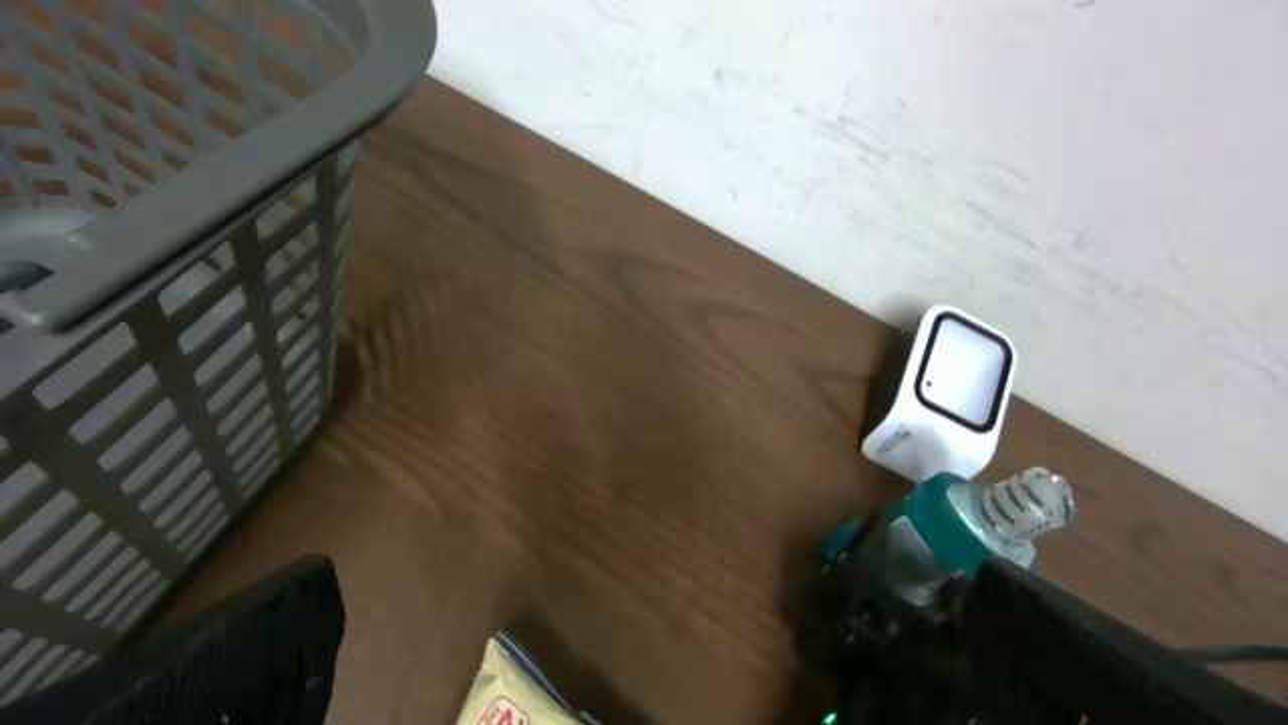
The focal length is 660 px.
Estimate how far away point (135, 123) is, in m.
0.324
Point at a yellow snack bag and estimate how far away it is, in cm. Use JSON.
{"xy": [512, 697], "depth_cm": 32.0}
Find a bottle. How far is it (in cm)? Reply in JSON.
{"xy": [958, 524], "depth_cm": 36.1}
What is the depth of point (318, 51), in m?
0.247
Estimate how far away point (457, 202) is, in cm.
53.4
